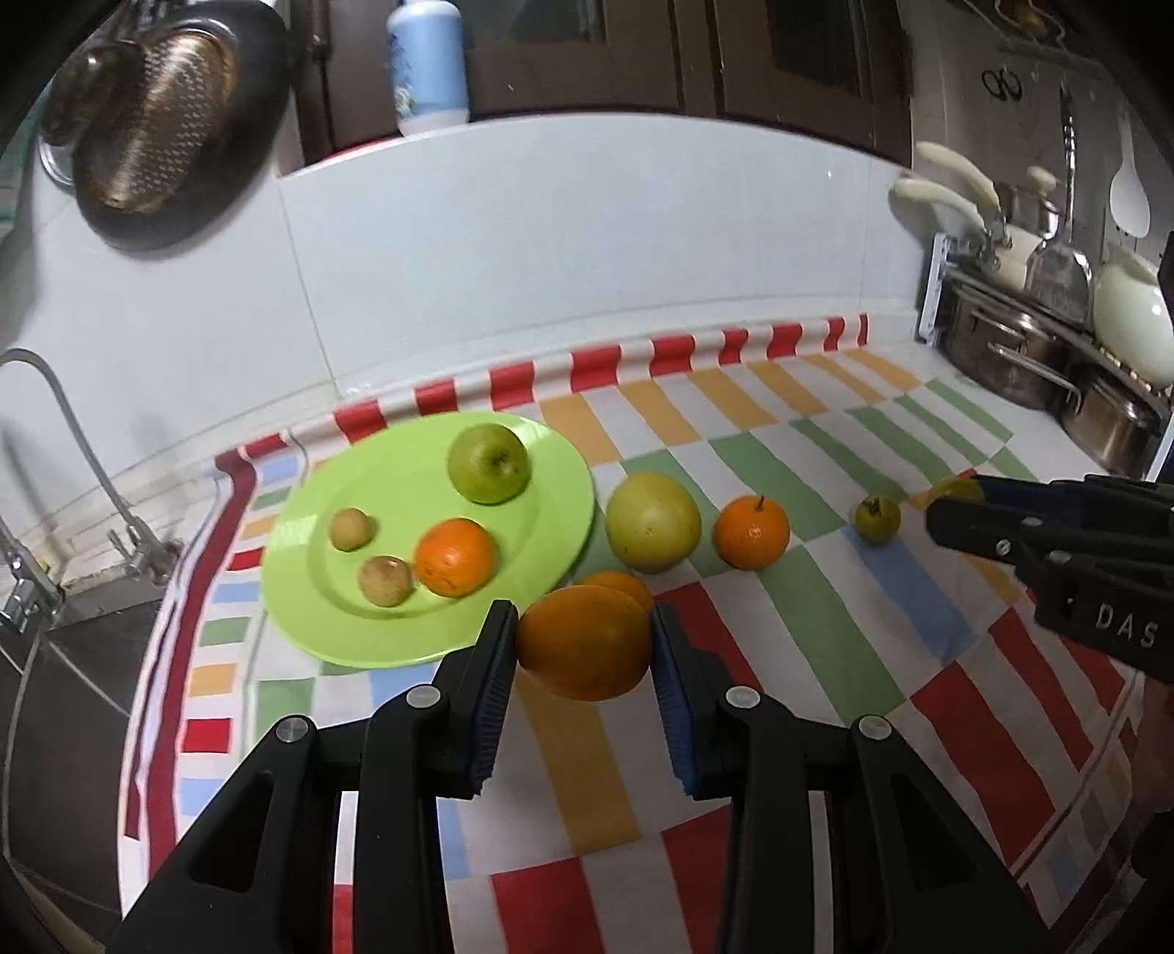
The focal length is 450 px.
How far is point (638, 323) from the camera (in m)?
0.393
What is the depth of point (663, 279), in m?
0.374
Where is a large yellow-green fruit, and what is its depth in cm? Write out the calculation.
Location: (652, 521)
Opposite edges: (616, 487), (686, 557)
Span in pixels = sqrt((686 - 616)**2 + (557 - 487)**2) = 99 px
Physical span ~ 4.9 cm
Distance = focal length * physical span / span in pixels = 450 * 4.9 / 99 = 22.3 cm
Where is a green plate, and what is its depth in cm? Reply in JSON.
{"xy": [382, 624], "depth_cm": 20.8}
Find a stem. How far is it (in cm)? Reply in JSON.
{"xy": [759, 503], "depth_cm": 21.6}
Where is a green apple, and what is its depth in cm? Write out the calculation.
Location: (489, 464)
Opposite edges: (475, 425), (501, 504)
Span in pixels = sqrt((501 - 475)**2 + (504 - 425)**2) = 83 px
Physical span ~ 5.0 cm
Distance = focal length * physical span / span in pixels = 450 * 5.0 / 83 = 27.1 cm
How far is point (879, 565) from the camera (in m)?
0.219
